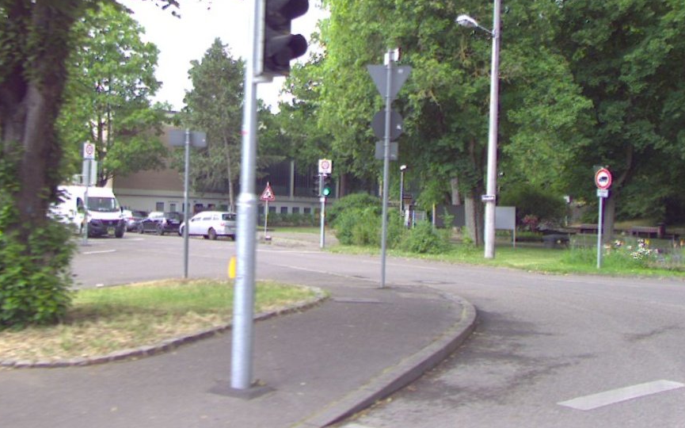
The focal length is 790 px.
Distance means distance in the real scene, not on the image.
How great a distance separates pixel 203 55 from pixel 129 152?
10086 millimetres

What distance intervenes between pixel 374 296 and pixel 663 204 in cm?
5544

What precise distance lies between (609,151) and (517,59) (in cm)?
744

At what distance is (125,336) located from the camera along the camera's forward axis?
744cm

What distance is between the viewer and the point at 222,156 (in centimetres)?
5304

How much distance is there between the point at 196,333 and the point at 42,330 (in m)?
1.61

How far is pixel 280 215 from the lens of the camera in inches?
2711

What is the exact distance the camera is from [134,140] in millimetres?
60543

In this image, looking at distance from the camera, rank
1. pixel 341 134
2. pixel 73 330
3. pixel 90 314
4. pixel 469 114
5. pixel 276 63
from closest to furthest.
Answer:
pixel 276 63 → pixel 73 330 → pixel 90 314 → pixel 469 114 → pixel 341 134

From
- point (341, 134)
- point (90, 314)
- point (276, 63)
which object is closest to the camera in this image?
point (276, 63)

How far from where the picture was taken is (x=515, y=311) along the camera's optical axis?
12321mm

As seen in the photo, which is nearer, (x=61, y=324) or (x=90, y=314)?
(x=61, y=324)

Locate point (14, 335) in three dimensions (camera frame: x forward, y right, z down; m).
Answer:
(7.47, -3.27, 1.17)

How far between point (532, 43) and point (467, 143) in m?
4.91

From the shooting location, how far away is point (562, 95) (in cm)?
3143

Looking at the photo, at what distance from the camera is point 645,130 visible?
34.7m

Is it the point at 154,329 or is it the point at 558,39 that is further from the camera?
the point at 558,39

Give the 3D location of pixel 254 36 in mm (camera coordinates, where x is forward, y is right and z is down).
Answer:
(6018, -683, -1319)

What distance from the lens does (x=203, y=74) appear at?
54835 millimetres

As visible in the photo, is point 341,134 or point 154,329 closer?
point 154,329

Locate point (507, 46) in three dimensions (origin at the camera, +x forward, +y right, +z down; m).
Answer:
(31.38, 6.16, -6.16)

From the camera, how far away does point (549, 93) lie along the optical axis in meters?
33.3

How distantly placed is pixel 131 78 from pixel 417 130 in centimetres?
3320
